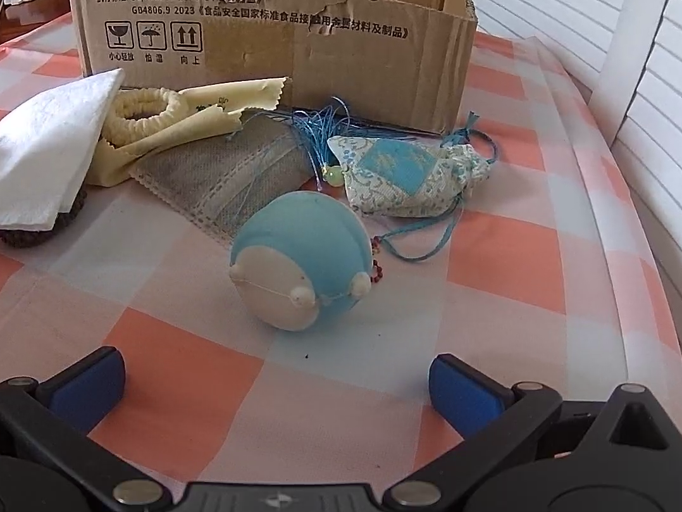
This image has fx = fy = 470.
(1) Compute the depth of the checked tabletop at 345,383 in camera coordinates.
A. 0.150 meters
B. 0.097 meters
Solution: A. 0.150 meters
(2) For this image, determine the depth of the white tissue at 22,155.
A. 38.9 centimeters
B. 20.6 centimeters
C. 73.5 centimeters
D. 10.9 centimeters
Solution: B. 20.6 centimeters
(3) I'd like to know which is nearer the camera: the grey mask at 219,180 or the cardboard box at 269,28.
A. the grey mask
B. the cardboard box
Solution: A. the grey mask
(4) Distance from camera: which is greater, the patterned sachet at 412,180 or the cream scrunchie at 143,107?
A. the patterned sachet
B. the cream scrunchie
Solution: B. the cream scrunchie
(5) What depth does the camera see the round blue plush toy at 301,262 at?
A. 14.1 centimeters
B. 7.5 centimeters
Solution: A. 14.1 centimeters
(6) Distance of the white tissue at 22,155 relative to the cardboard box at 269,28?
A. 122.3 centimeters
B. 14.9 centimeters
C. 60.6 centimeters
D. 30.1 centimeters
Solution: B. 14.9 centimeters
